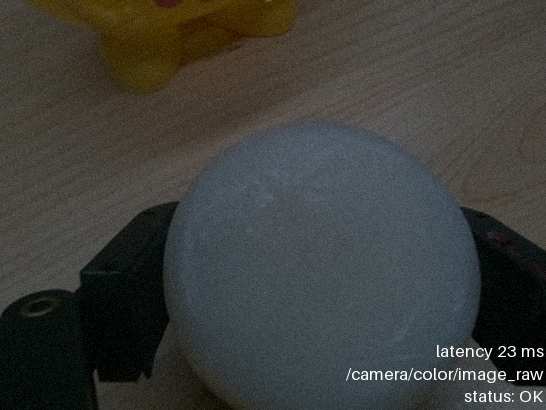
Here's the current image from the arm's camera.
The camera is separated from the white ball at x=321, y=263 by 2.7 inches.
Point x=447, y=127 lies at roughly 5.6 inches from the camera.
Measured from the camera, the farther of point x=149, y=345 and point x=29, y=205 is point x=29, y=205.
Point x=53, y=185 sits 5.2 inches from the camera.
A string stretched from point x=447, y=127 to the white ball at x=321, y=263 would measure 4.0 inches.
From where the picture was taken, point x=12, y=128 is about 5.7 inches away.
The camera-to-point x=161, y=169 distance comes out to 5.3 inches.
